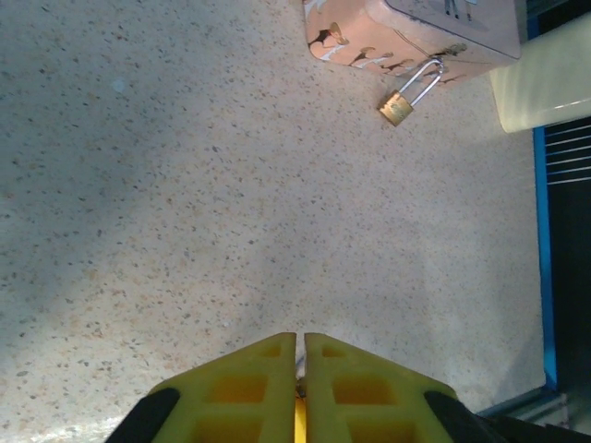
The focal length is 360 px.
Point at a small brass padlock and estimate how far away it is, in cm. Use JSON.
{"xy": [394, 108], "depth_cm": 36.7}
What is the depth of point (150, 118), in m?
0.238
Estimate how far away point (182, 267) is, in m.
0.242
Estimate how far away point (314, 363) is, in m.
0.073
